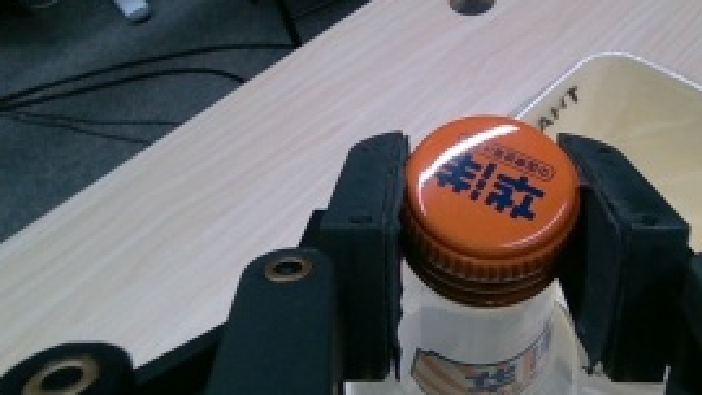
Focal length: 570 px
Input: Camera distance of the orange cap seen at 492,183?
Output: The distance between the lens and the orange cap seen at 492,183 is 9 cm.
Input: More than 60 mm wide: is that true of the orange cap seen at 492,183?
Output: no
